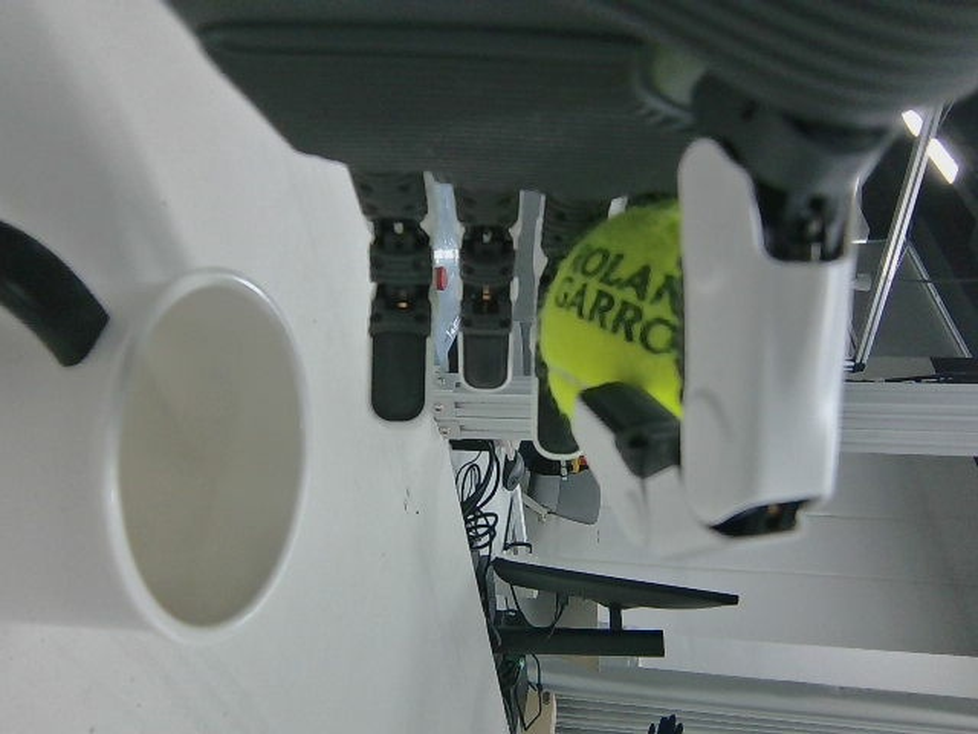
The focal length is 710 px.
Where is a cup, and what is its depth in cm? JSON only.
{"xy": [207, 451], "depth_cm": 23.2}
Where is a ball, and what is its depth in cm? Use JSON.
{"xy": [619, 328], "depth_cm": 12.1}
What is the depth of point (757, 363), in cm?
7.8
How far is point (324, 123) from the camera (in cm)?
9.0
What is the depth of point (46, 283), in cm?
14.1
